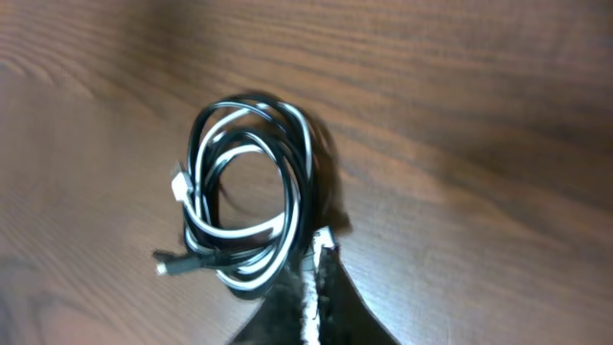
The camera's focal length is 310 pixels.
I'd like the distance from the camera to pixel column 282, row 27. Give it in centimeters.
21.8 centimeters.
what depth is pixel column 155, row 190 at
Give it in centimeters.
25.2 centimeters.
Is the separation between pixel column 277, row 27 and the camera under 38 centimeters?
Yes.
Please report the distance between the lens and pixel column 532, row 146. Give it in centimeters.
15.4 centimeters.
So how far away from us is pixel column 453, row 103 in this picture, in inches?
6.7 inches.
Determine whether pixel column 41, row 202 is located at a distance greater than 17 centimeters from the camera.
Yes.
